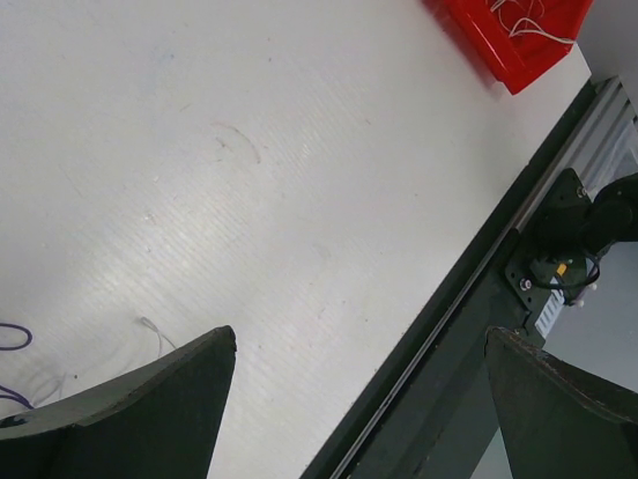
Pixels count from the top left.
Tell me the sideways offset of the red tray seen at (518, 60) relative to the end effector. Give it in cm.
16.6 centimeters right.
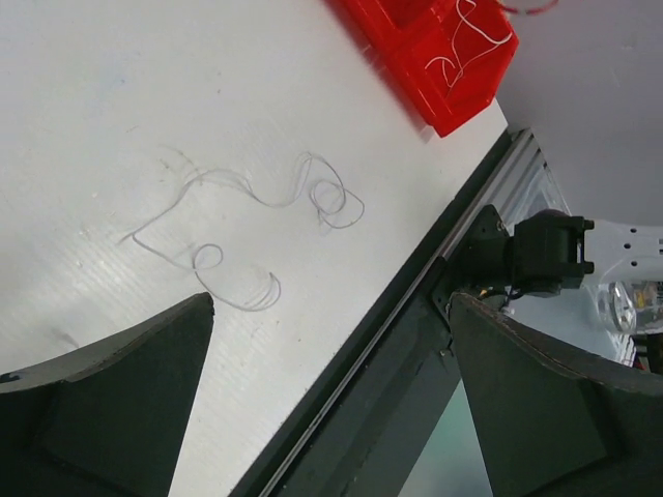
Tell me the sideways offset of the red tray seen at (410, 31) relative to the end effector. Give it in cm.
8.4 centimeters right.
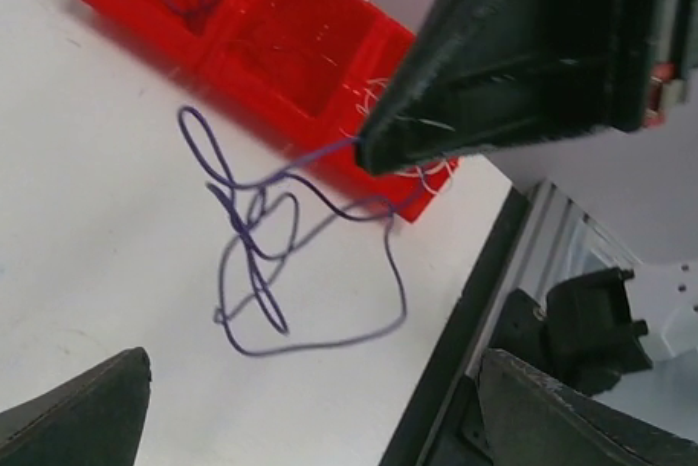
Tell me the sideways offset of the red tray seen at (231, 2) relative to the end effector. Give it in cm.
7.2 centimeters left.
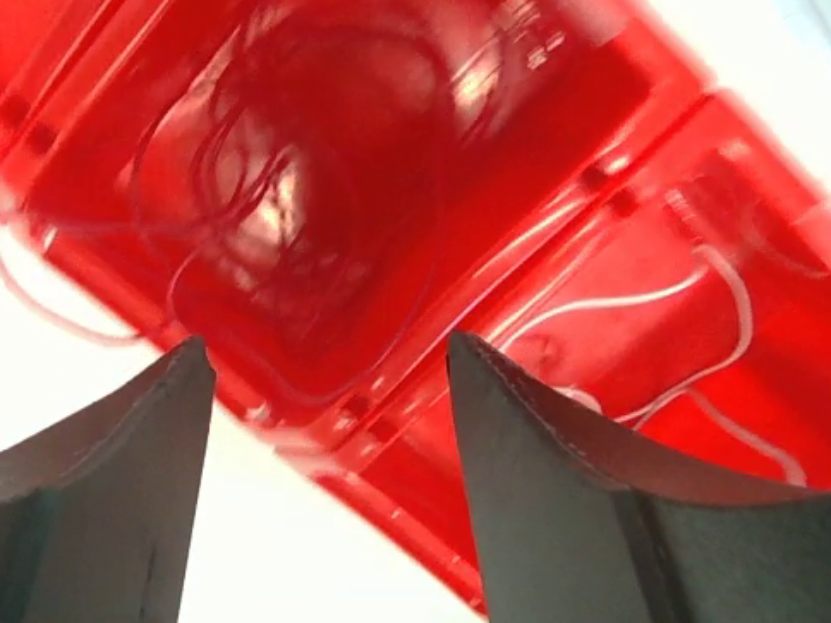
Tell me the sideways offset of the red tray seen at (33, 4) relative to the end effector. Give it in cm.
10.6 centimeters left.
